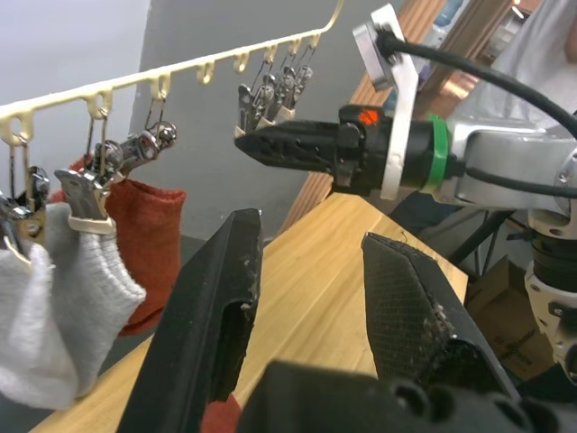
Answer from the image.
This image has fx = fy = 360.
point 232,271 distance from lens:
2.7 inches
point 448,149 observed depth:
8.6 inches
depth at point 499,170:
8.3 inches
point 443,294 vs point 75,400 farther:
point 75,400
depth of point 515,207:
8.7 inches
